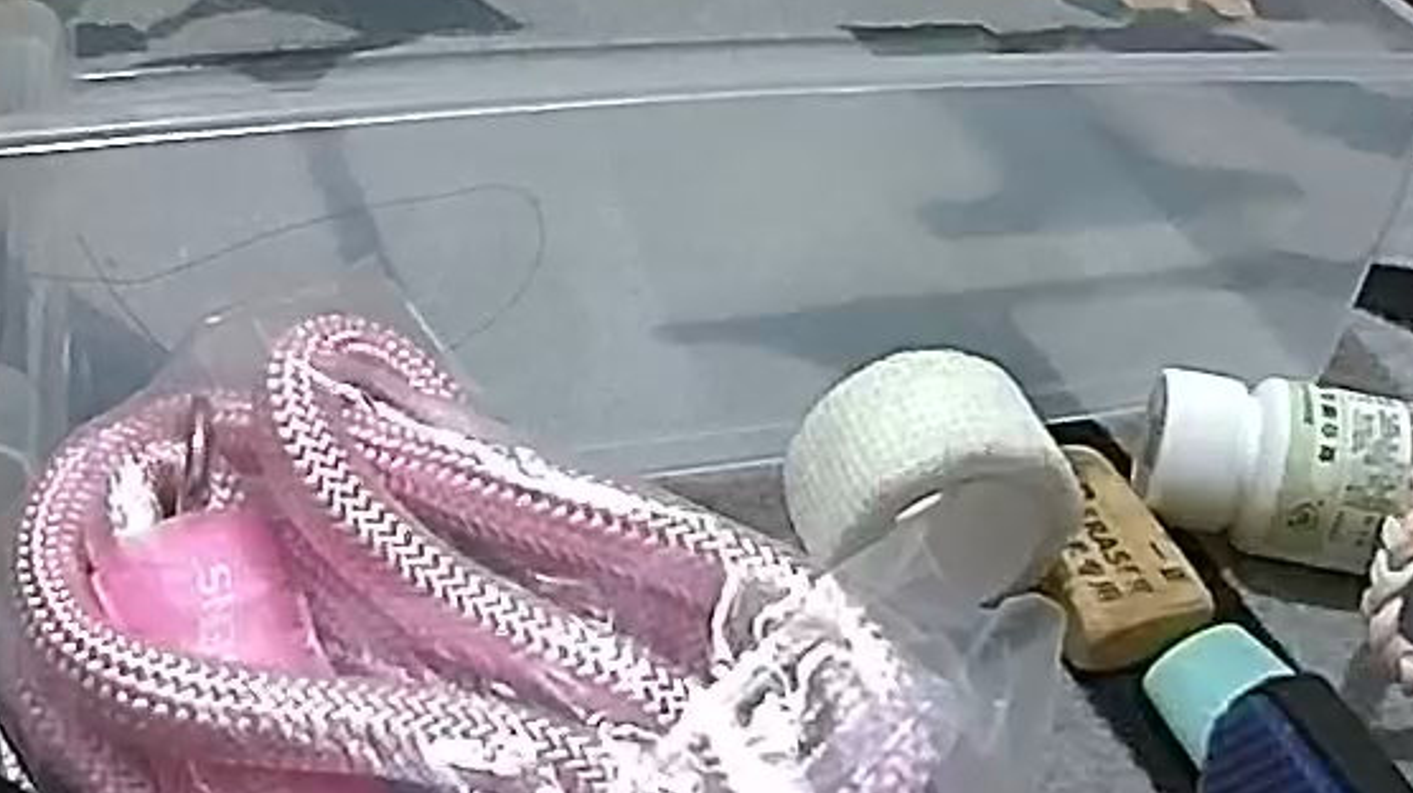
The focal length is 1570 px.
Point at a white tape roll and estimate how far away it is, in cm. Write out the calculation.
Position in the image: (931, 433)
Edges: (794, 438), (1076, 494)
Span in the image = √((1076 − 794)² + (494 − 438)²) = 288 px
Actual span ≈ 4.0 cm
Distance from the camera = focal length × actual span ÷ span in the image = 1570 × 4.0 ÷ 288 = 21.8 cm
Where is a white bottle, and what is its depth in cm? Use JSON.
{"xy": [1284, 468], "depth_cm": 22.4}
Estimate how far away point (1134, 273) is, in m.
0.24
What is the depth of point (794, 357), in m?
0.23
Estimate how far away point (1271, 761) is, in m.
0.10
